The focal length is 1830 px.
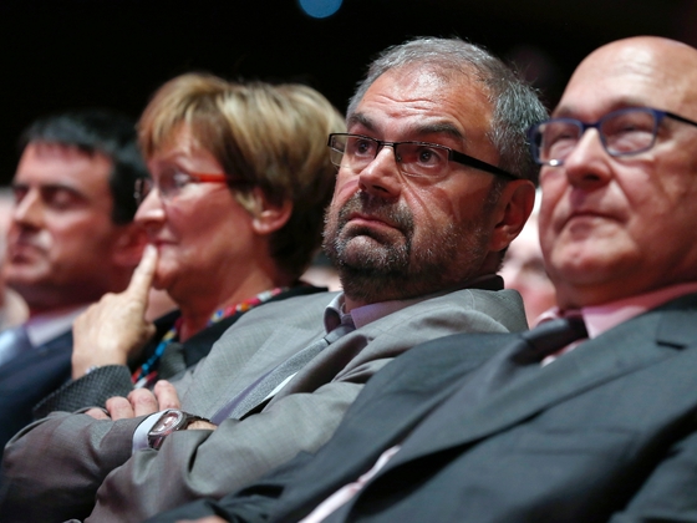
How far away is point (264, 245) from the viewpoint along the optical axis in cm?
502

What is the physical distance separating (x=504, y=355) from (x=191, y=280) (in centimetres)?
240

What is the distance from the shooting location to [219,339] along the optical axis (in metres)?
4.32

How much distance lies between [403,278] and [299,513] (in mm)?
998

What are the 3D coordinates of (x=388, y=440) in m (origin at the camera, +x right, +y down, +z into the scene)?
(0.06, 0.25, 2.60)

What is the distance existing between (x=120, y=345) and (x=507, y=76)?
1.33 metres

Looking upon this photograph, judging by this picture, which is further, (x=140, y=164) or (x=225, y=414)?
(x=140, y=164)

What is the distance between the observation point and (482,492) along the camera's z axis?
89.8 inches

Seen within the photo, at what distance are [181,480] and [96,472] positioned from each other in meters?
0.53

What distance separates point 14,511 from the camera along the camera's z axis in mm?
3482

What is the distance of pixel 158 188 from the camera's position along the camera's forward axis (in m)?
5.00

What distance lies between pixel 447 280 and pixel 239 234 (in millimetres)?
1448

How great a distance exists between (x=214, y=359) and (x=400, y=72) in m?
0.78

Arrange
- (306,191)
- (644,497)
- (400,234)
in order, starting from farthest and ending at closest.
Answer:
(306,191), (400,234), (644,497)

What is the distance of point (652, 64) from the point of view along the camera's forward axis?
2707 mm

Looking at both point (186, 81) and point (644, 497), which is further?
point (186, 81)

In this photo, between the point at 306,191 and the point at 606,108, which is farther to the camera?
the point at 306,191

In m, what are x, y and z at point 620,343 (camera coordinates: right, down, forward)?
(0.37, 0.11, 2.47)

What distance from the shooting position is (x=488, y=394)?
251cm

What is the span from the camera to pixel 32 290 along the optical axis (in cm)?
588

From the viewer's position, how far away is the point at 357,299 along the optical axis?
360cm

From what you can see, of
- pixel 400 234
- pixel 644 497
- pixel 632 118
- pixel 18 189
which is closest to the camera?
pixel 644 497

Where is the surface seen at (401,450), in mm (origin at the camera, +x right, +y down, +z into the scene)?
(72, 257, 2490)
